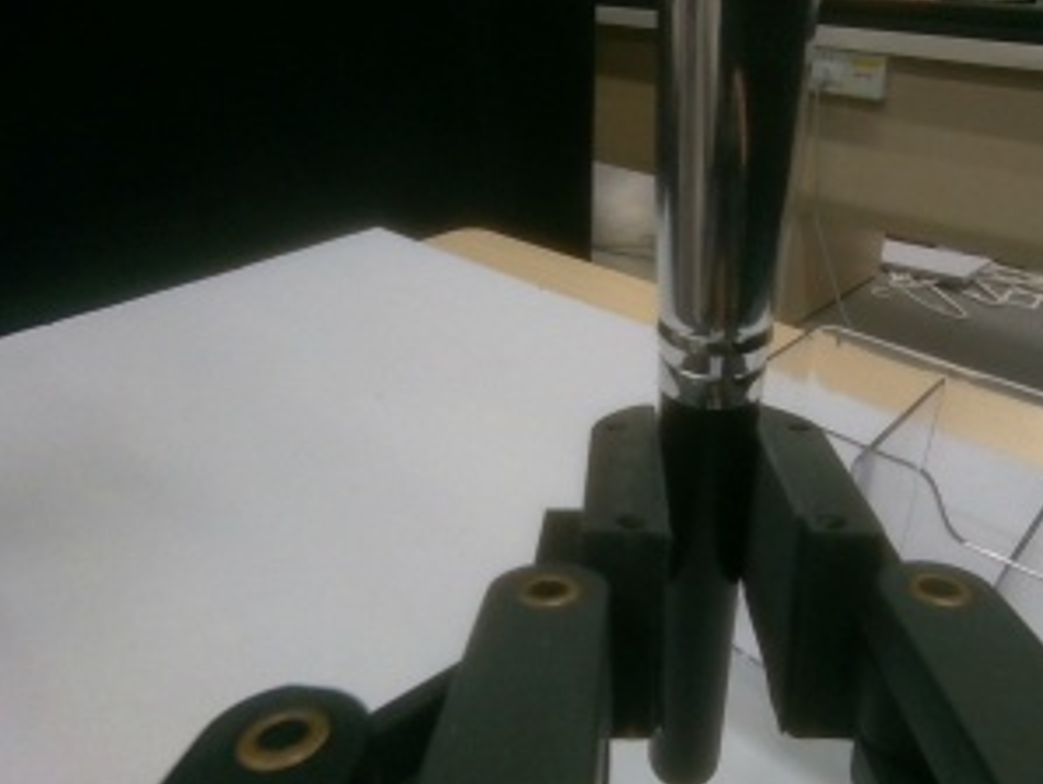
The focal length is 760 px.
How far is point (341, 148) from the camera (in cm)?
103.3
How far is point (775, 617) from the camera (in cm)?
8.0
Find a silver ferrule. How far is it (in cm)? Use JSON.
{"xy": [736, 40], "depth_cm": 6.0}
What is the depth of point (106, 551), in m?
0.306
